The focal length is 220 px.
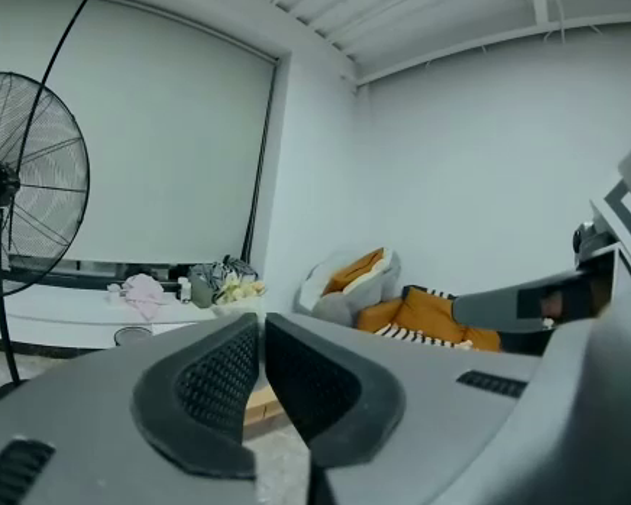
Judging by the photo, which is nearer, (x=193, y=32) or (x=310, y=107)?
(x=193, y=32)

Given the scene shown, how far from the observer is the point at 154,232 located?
111.9 cm

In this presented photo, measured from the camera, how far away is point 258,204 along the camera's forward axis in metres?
1.63

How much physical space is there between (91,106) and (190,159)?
71.9 centimetres

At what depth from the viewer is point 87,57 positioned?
1.607 ft

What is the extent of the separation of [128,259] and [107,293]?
244 mm

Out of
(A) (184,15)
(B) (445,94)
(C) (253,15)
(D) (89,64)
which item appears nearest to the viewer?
(D) (89,64)

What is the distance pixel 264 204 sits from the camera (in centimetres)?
158.7

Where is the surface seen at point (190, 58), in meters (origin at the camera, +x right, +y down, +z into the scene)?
(-0.797, -1.327, 0.956)

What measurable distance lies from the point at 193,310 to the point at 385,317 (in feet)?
4.17

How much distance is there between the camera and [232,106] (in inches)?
50.84

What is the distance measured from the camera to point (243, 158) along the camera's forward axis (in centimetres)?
147.5

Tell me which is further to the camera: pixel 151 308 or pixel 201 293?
pixel 201 293

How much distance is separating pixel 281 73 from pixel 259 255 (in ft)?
5.02

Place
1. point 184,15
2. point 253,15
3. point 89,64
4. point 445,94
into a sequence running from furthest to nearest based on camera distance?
point 445,94 > point 253,15 > point 184,15 > point 89,64

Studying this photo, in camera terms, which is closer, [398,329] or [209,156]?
[209,156]

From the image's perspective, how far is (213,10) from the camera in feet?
2.64

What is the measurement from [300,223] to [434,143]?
1.28 meters

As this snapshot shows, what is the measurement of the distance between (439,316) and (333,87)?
2.09m

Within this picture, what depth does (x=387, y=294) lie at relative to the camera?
60.89 inches

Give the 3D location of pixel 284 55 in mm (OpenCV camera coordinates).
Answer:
(-172, -1628, 1363)

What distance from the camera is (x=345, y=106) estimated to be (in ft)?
6.13

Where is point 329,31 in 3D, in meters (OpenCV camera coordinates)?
(0.245, -1.889, 1.350)
